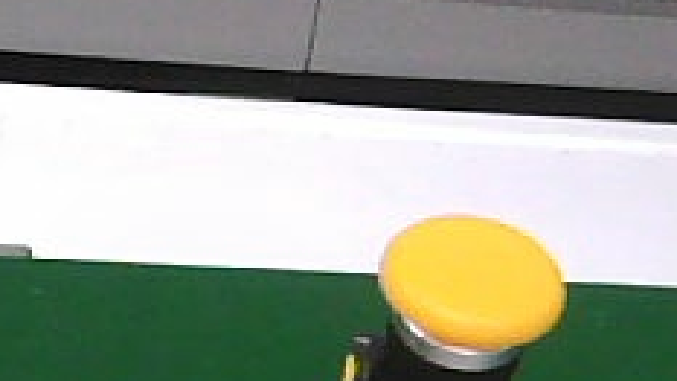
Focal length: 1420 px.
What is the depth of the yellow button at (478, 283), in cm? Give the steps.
Actual size: about 3.7 cm
Edges: (382, 283), (562, 283)
Size in the image = 562 - 382 = 180 px
Distance = focal length * actual size / size in the image = 1420 * 3.7 / 180 = 29.2 cm
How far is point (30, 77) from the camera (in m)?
0.574
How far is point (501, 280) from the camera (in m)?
0.294
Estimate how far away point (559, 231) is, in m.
0.530
